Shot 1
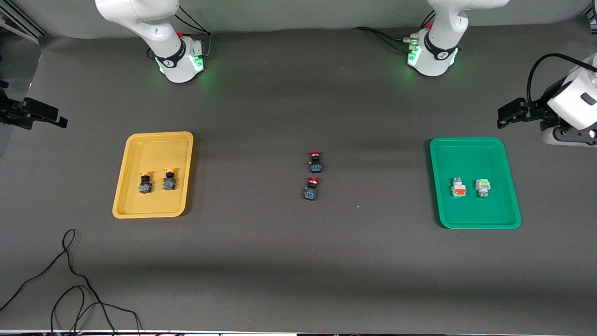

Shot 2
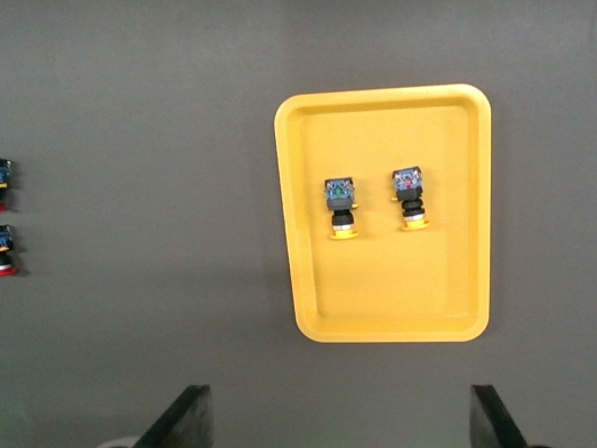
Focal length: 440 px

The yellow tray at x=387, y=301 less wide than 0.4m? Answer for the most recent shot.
Yes

